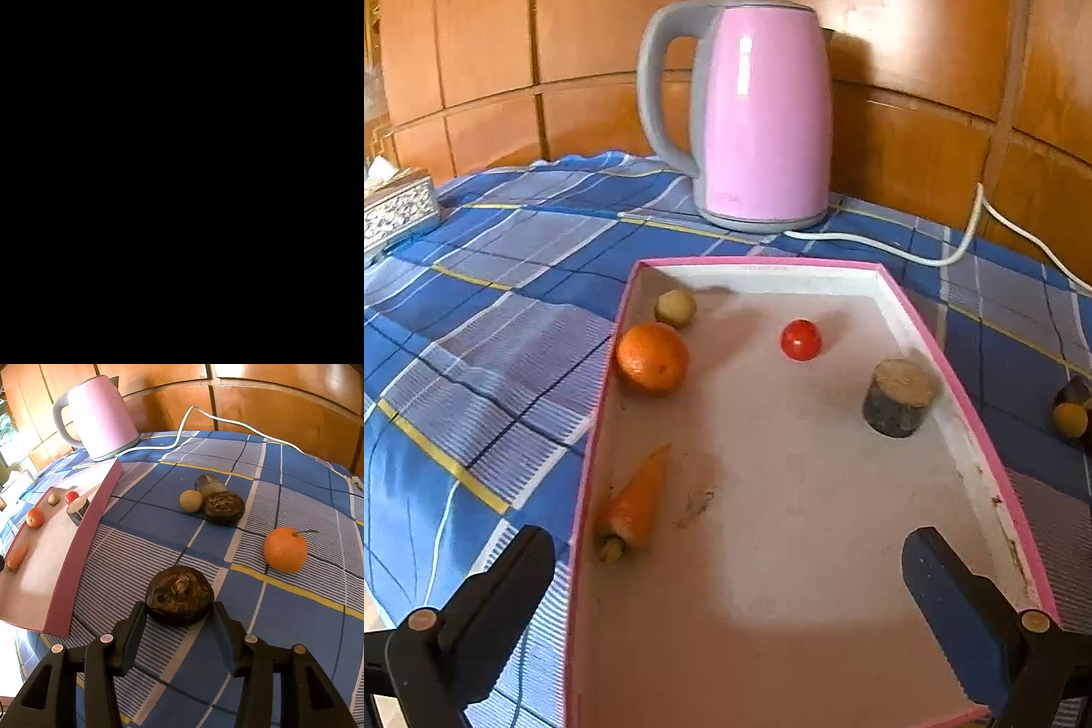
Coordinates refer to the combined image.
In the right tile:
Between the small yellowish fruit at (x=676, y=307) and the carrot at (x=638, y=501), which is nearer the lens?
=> carrot
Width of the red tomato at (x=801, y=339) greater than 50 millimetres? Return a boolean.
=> False
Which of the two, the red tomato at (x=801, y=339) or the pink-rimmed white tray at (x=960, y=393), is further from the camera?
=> red tomato
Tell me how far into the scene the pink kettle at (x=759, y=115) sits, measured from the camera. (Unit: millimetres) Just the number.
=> 318
